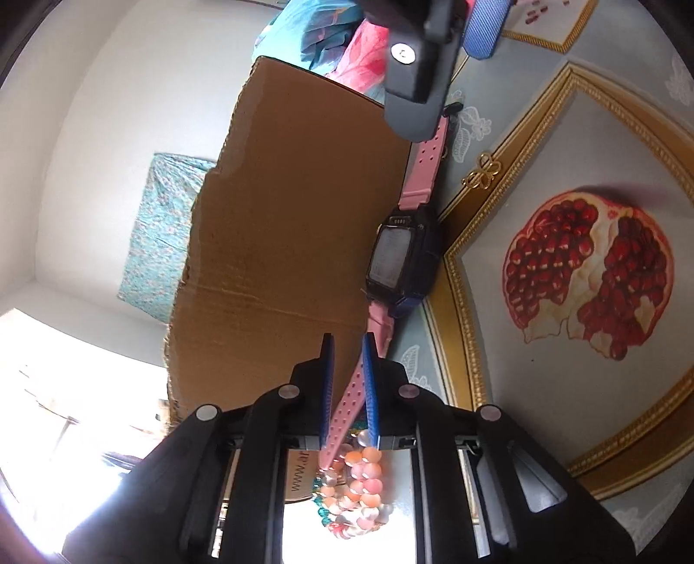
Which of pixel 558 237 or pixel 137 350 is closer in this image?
pixel 558 237

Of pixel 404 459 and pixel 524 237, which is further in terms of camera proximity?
pixel 404 459

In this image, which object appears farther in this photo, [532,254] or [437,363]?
[437,363]

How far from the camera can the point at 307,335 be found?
13.9 cm

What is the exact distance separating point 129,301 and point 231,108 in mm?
1777

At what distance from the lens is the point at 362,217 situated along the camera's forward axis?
0.147 meters

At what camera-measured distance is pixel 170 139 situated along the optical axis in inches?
59.77

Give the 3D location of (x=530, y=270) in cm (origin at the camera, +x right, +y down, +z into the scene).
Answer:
(7.5, -0.2, 9.4)

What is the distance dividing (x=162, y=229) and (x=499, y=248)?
222.6 centimetres

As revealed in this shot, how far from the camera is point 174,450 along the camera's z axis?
0.152 ft

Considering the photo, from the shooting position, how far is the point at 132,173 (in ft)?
4.805

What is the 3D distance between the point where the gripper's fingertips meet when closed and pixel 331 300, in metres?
0.027

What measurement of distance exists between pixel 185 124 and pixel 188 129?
0.057 m

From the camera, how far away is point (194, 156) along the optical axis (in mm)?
1651

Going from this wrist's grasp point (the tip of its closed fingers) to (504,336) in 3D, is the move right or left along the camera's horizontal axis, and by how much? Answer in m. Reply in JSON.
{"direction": "right", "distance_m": 0.066}

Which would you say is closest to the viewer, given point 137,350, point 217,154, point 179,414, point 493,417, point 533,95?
point 493,417

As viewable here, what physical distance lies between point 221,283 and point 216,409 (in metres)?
0.068

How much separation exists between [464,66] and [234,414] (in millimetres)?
255

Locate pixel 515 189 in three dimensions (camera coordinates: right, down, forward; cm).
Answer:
(7.9, -4.1, 10.5)

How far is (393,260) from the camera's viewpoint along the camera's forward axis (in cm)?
14.7

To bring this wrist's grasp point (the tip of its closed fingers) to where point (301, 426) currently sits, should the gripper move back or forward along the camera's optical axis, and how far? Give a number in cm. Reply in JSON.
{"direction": "back", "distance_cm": 6.1}

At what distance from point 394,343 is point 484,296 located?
0.235 feet

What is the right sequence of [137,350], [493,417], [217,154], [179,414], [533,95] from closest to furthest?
[493,417] < [533,95] < [179,414] < [137,350] < [217,154]

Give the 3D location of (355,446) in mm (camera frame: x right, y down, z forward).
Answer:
(4, 112, 152)

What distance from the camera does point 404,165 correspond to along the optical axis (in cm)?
15.4

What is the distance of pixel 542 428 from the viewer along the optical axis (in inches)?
2.72

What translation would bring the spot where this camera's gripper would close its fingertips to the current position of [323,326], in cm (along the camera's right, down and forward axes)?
(-1.4, -0.8, 1.2)
